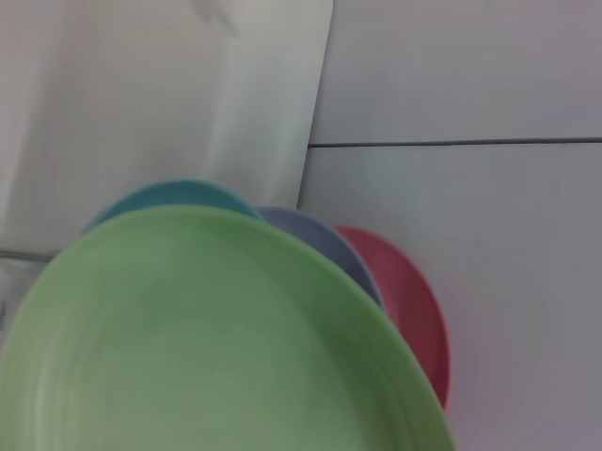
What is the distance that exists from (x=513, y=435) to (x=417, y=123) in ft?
0.82

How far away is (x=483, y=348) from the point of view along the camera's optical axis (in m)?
0.41

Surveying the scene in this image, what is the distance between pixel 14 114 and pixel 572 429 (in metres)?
0.39

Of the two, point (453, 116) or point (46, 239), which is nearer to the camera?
point (46, 239)

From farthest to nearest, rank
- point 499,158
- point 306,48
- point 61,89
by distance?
point 306,48, point 499,158, point 61,89

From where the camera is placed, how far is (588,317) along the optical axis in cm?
37.3

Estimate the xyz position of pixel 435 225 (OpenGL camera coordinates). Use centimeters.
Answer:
(10.1, 0.1, -45.3)

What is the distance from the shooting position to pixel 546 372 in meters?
0.38

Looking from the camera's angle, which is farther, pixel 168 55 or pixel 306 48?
pixel 306 48

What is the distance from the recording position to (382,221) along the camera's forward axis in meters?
0.48

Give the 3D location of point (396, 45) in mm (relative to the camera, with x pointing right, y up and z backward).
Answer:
(79, 161, -509)

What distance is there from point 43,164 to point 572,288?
0.35m

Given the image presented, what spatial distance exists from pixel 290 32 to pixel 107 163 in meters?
0.22

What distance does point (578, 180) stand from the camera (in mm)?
393

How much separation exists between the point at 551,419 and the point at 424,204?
18.0cm

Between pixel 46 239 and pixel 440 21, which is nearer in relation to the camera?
pixel 46 239

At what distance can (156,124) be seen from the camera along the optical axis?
1.340ft

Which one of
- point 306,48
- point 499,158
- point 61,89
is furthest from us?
point 306,48

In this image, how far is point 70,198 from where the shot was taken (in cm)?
36.2

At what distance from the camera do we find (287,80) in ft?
1.70

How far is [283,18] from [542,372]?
0.35 m

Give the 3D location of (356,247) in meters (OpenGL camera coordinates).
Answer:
(0.036, -0.016, -0.427)

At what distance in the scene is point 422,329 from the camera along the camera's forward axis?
403mm
